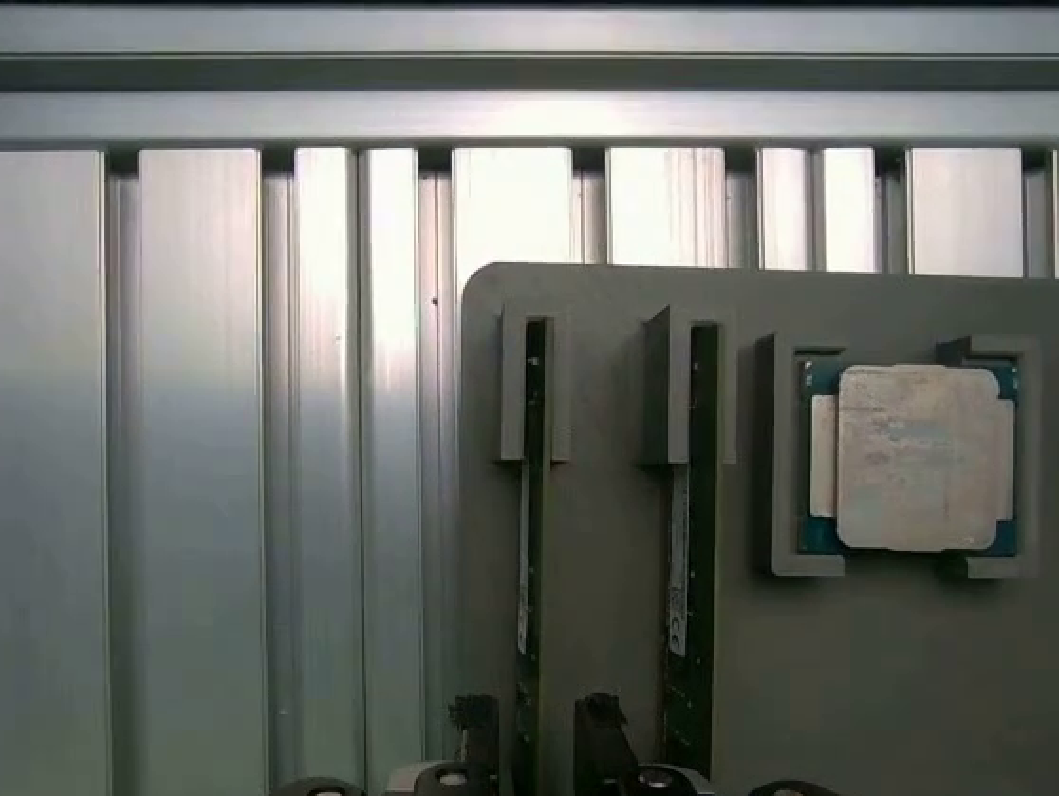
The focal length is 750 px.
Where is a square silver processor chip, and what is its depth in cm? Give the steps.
Pixel: (923, 428)
Edges: (924, 365), (924, 551)
Size in pixels = 551 − 365 = 186 px
Real size ≈ 4.3 cm
Depth = focal length × real size ÷ size in pixels = 750 × 4.3 ÷ 186 = 17.3 cm
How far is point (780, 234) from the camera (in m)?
0.193
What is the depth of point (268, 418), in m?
0.191
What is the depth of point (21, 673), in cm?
18.7
